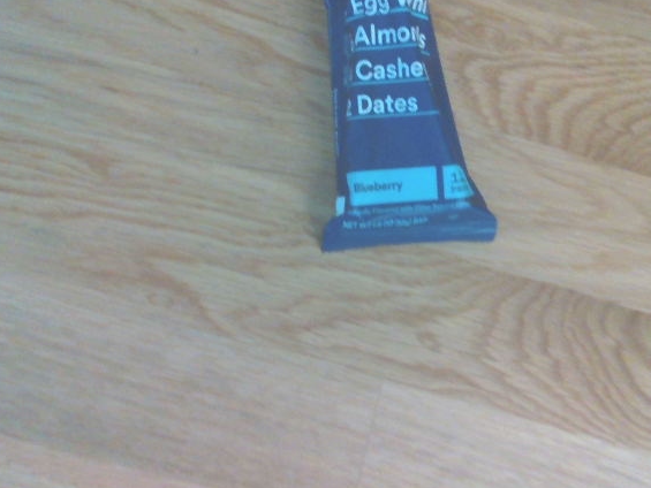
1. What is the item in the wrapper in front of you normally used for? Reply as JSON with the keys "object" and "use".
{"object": "snack bar", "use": "eating as a snack"}
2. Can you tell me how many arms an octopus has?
An octopus has eight arms.
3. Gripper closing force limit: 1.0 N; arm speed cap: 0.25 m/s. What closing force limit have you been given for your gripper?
Your gripper's closing force limit is 1.0 N.
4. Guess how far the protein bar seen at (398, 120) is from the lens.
The scene depth at the protein bar seen at (398, 120) is 23.8 centimetres.
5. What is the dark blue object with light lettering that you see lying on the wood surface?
It is a wrapped blueberry snack bar.
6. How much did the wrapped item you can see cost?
Can't tell from the photo.
